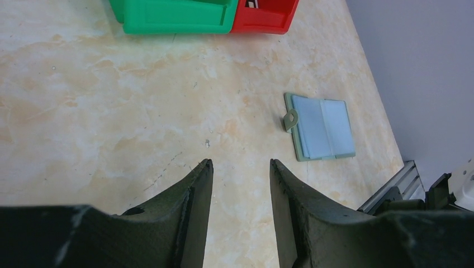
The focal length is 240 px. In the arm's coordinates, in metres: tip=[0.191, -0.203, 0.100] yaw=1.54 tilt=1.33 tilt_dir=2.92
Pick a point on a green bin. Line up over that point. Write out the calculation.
Green bin: pixel (148, 17)
Where the gripper would land: (177, 186)
Offset right in the image: about -0.060 m
Offset up in the image: about 0.126 m
Image right, in the arm's axes = (cos(yaw), sin(yaw)) = (cos(1.54), sin(1.54)) = (0.031, 1.000)
Image up, in the arm's axes = (-sin(yaw), cos(yaw)) = (-1.000, 0.031)
Move = offset right * image right + offset up * image up = -0.060 * (0.031, 1.000) + 0.126 * (-1.000, 0.031) = (-0.128, -0.056) m
Goal = tip + move = (0.191, -0.203) + (-0.128, -0.056) = (0.063, -0.259) m
Distance to move = sqrt((-0.128)^2 + (-0.056)^2) = 0.140 m
Lined up before the move (within 0.02 m)? 0.140 >= 0.02, so no
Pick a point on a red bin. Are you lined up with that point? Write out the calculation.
Red bin: pixel (267, 19)
Where the gripper would land: (177, 186)
Offset right in the image: about 0.080 m
Offset up in the image: about 0.221 m
Image right, in the arm's axes = (cos(yaw), sin(yaw)) = (cos(1.54), sin(1.54)) = (0.031, 1.000)
Image up, in the arm's axes = (-sin(yaw), cos(yaw)) = (-1.000, 0.031)
Move = offset right * image right + offset up * image up = 0.080 * (0.031, 1.000) + 0.221 * (-1.000, 0.031) = (-0.219, 0.087) m
Goal = tip + move = (0.191, -0.203) + (-0.219, 0.087) = (-0.028, -0.116) m
Distance to move = sqrt((-0.219)^2 + 0.087^2) = 0.236 m
Lined up (within 0.02 m)? 0.236 >= 0.02, so no
